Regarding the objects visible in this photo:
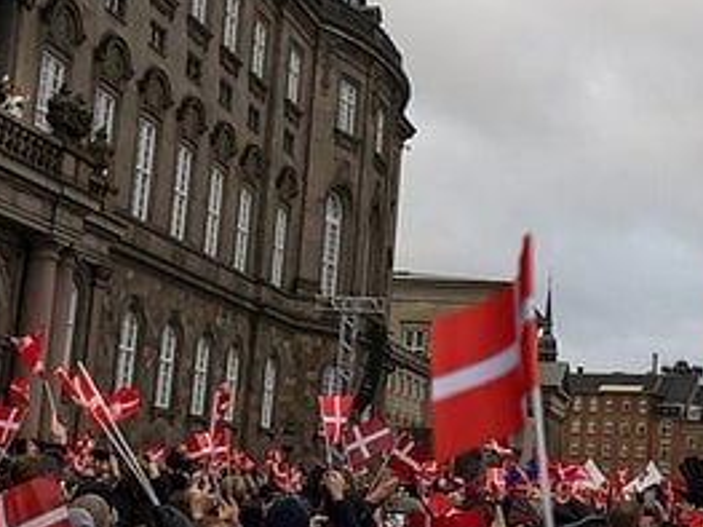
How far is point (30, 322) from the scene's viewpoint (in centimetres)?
3347

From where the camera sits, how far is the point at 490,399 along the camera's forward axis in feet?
15.2

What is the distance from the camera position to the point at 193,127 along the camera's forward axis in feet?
155

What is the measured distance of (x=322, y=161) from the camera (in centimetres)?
5793

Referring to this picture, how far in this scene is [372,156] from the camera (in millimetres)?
62355

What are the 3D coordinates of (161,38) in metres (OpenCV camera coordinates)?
(-5.66, -6.72, 44.41)

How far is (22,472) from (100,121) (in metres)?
31.7

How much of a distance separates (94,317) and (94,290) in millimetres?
689

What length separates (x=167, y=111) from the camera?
148 ft

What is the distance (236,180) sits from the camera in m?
51.3

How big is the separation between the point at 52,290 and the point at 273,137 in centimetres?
2142

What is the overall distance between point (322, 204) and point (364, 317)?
16.6 ft

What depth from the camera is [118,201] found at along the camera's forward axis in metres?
41.7

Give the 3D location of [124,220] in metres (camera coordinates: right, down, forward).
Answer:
(-6.17, -1.19, 40.84)

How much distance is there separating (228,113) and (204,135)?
248cm

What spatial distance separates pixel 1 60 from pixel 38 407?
797 centimetres

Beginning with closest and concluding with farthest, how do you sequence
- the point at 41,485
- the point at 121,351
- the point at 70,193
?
the point at 41,485 → the point at 70,193 → the point at 121,351

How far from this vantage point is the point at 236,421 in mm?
51075

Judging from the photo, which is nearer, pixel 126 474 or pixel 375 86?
pixel 126 474

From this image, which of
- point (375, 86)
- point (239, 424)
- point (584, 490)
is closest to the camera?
point (584, 490)

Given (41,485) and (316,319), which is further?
(316,319)

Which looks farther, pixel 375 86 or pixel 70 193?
pixel 375 86

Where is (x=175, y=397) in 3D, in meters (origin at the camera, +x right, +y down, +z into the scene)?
(-5.30, 4.01, 45.64)
